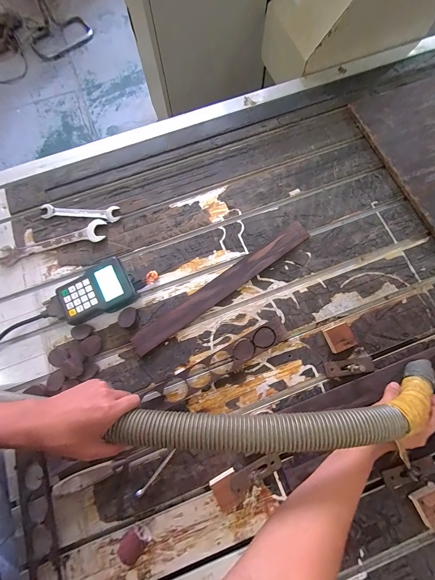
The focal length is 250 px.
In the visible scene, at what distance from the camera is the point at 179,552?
44.1 cm

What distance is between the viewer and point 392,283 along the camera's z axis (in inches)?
21.96

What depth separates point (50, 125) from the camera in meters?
1.680

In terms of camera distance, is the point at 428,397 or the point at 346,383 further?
the point at 346,383

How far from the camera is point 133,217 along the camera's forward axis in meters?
0.614

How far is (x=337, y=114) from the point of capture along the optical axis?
0.673 m

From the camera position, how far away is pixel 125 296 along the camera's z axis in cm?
52.9

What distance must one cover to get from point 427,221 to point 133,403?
28.29 inches

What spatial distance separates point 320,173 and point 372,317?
1.230ft

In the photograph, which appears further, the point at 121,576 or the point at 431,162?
the point at 431,162

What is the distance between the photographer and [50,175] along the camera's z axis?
0.653m

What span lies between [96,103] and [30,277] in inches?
69.00

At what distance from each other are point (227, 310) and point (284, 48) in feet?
2.755

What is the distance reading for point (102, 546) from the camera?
0.446 metres

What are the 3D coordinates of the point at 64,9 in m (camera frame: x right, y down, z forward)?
(-1.070, -1.965, 1.757)

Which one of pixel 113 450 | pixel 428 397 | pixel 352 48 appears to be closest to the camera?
pixel 113 450

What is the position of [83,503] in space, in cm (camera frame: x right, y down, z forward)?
(-24.6, 39.4, 46.2)

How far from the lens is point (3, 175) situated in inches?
25.81

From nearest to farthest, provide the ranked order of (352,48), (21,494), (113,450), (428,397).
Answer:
(113,450), (428,397), (21,494), (352,48)

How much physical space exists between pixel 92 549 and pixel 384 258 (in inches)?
32.09

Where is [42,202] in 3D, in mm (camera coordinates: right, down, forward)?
(-435, -218, 624)

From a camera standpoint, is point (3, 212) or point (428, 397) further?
point (3, 212)

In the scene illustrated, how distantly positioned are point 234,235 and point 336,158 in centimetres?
34.5
